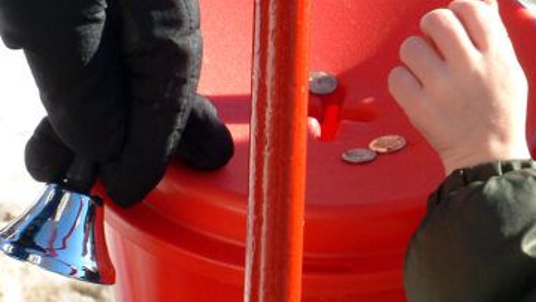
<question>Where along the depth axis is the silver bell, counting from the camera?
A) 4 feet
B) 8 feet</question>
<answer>A</answer>
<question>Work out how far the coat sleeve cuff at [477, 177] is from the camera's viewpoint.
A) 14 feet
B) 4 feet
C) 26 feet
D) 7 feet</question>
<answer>B</answer>
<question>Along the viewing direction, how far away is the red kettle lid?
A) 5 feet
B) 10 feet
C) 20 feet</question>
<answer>A</answer>
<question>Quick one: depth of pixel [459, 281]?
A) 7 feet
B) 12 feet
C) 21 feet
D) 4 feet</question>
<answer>D</answer>
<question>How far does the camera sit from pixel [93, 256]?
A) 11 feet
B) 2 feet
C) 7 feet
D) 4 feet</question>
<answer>D</answer>
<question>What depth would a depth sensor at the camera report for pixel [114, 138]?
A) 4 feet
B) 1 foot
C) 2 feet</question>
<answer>A</answer>
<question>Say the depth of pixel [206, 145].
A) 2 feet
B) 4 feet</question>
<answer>B</answer>
